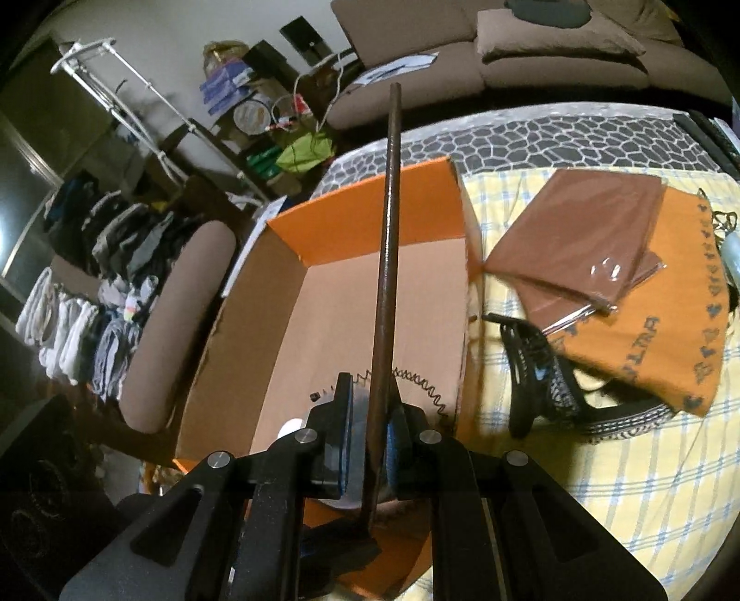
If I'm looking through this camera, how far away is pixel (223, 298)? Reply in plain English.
800 mm or so.
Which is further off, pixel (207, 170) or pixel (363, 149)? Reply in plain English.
That's pixel (207, 170).
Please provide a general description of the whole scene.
The photo shows a cluttered living space viewed from above a black gripper, with a long dark rod standing out in front of an open cardboard box. Beside the box, brown and orange flat items and a black strap-like object lie on a checked cloth. A sofa, hanging laundry and assorted household items are visible in the background.
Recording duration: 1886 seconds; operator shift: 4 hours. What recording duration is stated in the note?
1886 seconds.
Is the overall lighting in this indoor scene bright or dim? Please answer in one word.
Dim.
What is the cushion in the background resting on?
The cushion is resting on the sofa.
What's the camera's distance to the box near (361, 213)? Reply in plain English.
Somewhere near 282 mm.
